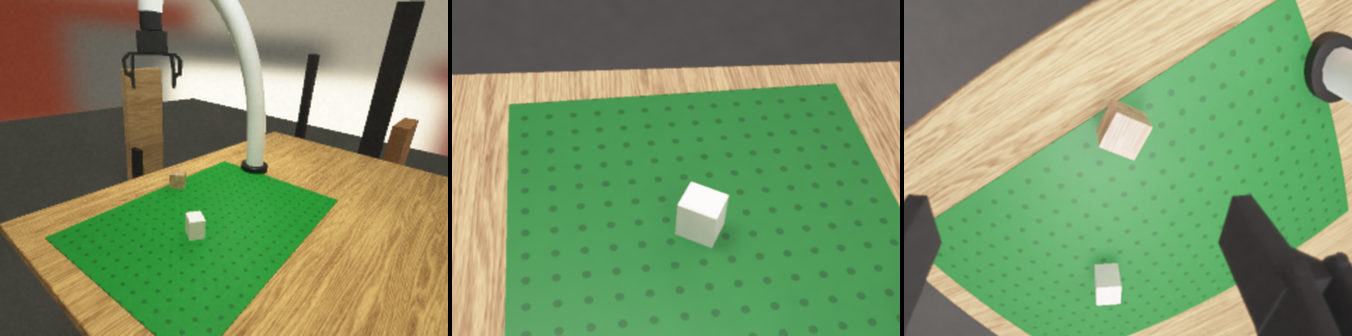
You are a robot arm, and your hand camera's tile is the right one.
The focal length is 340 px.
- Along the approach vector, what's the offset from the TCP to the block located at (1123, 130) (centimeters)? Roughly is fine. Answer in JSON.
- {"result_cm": 22}
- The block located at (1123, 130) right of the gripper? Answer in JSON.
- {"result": true}
